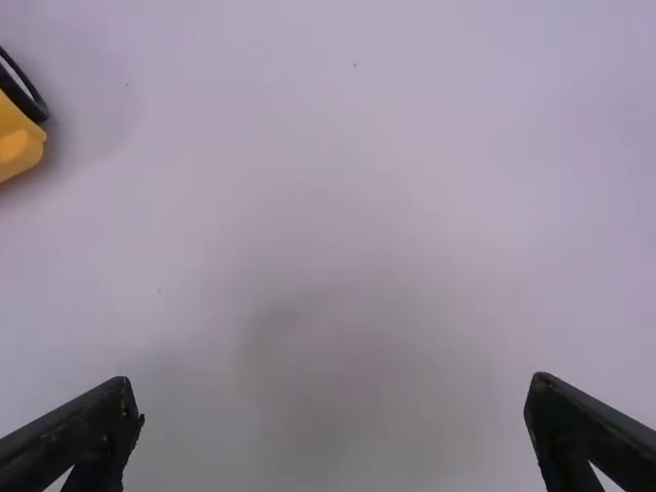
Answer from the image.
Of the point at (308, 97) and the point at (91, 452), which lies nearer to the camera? point at (91, 452)
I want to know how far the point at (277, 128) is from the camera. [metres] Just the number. 0.140
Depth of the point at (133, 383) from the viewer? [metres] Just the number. 0.124
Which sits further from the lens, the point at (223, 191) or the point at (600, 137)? point at (600, 137)
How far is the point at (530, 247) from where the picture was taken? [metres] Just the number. 0.155
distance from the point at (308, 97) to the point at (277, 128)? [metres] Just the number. 0.016
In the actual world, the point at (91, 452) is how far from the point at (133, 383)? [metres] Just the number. 0.046
